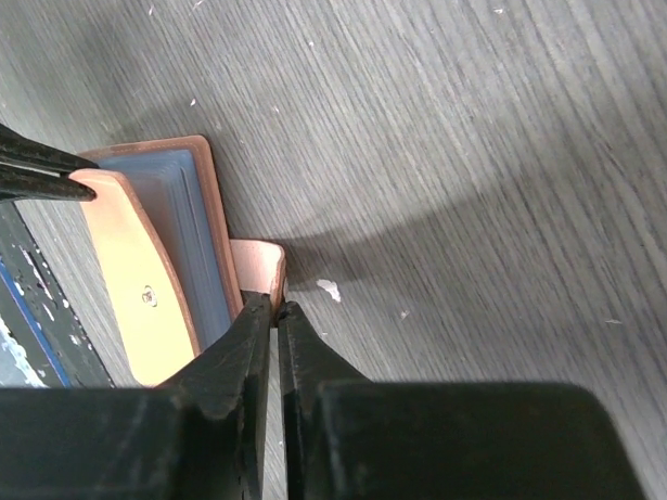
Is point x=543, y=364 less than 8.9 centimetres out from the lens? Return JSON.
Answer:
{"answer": false}
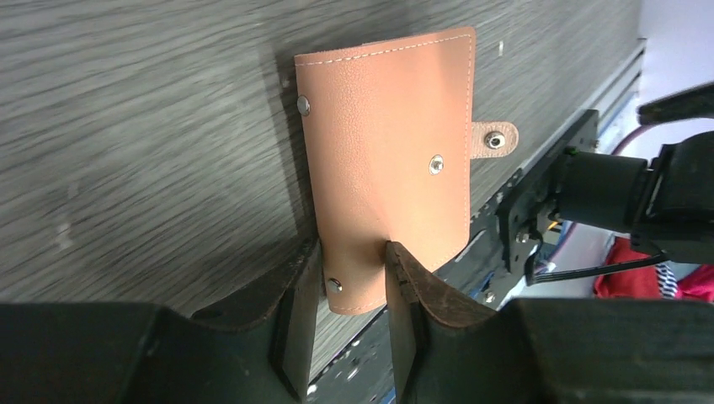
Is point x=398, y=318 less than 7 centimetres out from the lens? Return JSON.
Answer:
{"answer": false}
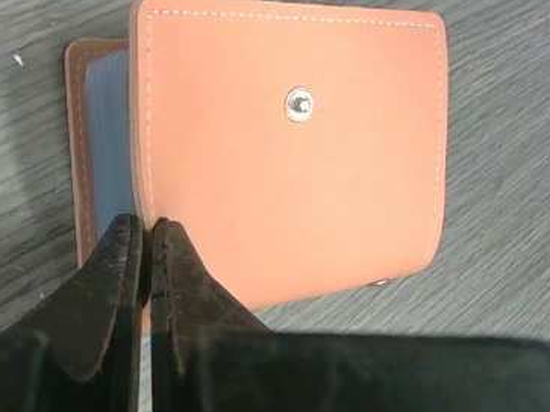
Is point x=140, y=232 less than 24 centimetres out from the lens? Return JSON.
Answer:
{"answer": true}
